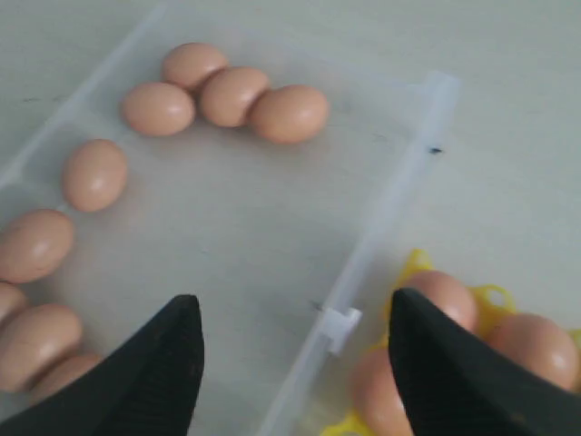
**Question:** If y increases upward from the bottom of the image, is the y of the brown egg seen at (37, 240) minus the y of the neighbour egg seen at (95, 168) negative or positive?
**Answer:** Negative.

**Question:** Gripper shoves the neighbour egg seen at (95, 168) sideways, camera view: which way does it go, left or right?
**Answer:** Left.

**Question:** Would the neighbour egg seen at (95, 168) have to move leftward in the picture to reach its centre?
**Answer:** No.

